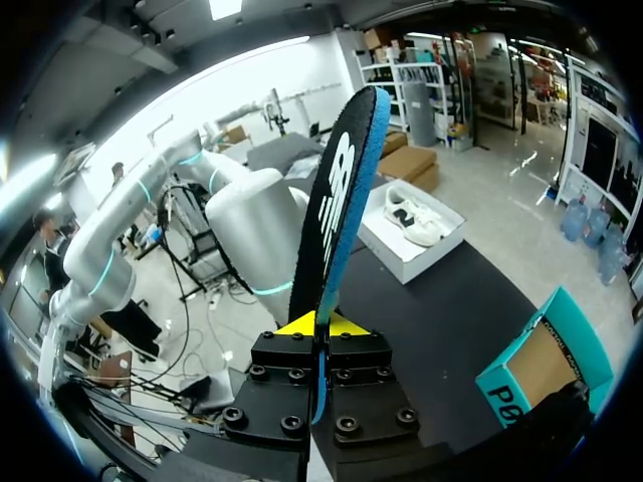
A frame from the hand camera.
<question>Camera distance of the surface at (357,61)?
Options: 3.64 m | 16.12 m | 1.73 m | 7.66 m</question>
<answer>3.64 m</answer>
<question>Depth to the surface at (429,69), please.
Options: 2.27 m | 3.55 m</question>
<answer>2.27 m</answer>
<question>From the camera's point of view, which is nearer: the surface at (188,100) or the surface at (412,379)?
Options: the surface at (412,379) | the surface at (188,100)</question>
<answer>the surface at (412,379)</answer>
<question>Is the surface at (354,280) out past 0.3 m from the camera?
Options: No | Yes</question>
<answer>Yes</answer>
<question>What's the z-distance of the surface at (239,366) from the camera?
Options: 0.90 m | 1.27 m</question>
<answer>1.27 m</answer>
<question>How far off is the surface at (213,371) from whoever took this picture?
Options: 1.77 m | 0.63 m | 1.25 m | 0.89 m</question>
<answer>1.25 m</answer>
